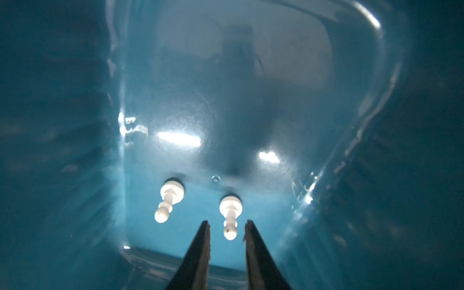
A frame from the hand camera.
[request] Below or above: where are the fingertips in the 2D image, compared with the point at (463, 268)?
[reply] above
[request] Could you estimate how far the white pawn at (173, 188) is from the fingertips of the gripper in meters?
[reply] 0.043 metres
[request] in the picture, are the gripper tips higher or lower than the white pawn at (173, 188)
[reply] lower
